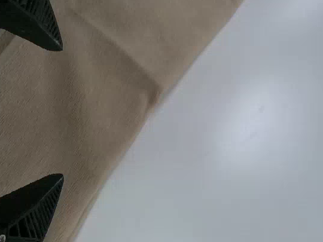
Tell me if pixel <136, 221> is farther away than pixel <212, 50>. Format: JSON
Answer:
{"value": false}
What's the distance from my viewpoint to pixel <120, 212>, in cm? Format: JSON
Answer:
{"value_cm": 24.9}
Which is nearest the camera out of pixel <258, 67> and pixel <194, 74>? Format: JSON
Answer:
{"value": "pixel <194, 74>"}
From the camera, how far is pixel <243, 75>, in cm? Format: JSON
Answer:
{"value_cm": 34.8}
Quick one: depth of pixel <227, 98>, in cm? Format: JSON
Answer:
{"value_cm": 33.0}
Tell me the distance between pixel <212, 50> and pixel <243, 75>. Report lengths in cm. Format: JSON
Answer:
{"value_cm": 6.3}
